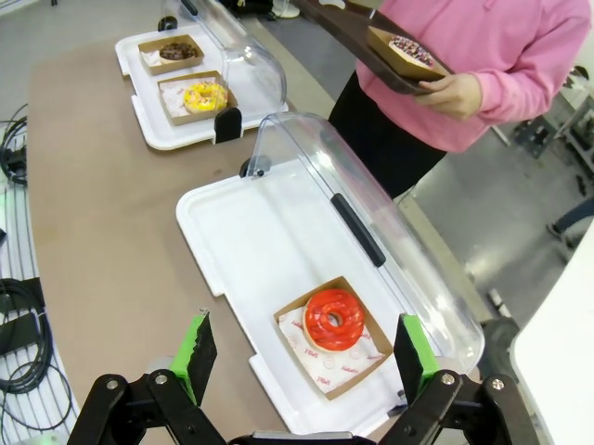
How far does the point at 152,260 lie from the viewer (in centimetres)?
48.1

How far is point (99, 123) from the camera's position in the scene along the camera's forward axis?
1.924 ft

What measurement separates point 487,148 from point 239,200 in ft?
8.96

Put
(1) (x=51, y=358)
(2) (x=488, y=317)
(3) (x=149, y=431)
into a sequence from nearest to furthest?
(3) (x=149, y=431) < (1) (x=51, y=358) < (2) (x=488, y=317)

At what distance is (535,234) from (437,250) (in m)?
1.13

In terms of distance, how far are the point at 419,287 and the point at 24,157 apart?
2.916 feet

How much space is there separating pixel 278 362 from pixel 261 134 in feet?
1.07

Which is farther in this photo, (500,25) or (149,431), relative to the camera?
(500,25)

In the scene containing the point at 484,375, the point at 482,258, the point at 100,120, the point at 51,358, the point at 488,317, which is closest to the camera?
the point at 51,358

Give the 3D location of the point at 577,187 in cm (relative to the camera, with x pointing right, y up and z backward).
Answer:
(320.0, 47.7, -286.9)

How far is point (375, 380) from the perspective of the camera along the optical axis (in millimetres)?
448

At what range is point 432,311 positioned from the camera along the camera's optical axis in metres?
0.35

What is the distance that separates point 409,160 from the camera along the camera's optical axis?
34.47 inches

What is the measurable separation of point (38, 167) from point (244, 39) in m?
0.46

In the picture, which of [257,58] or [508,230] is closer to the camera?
[257,58]

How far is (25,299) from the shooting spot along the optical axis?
1.630 feet

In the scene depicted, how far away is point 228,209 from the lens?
0.55 meters

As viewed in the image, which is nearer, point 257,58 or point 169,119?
point 257,58

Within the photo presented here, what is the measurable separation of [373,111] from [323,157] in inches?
19.23

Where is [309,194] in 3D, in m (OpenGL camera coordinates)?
(0.021, 0.064, -0.607)

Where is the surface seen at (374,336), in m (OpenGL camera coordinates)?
(0.116, -0.163, -0.483)

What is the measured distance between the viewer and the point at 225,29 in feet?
1.76

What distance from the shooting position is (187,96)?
634 millimetres
